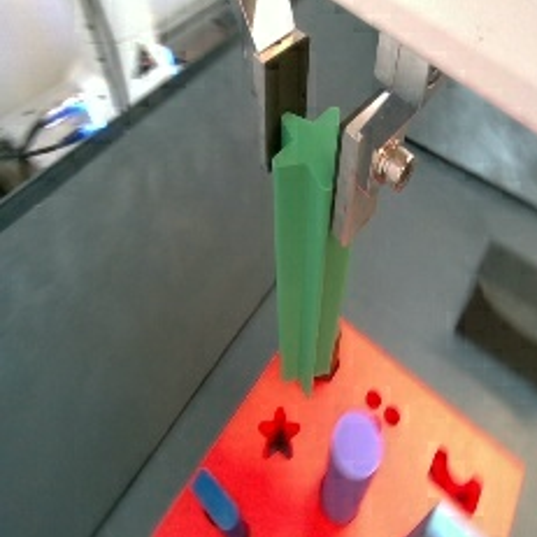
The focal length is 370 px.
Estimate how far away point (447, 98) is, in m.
0.59
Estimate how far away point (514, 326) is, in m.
0.39
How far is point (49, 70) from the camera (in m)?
0.75
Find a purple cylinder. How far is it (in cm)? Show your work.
Location: (356, 445)
Endpoints: (329, 463), (372, 472)
Size in the image = √((372 - 329)² + (472 - 463)²) = 44 px
Actual size ≈ 2.8 cm
Distance from the camera = focal length · actual size / size in the image = 370 · 2.8 / 44 = 23.5 cm
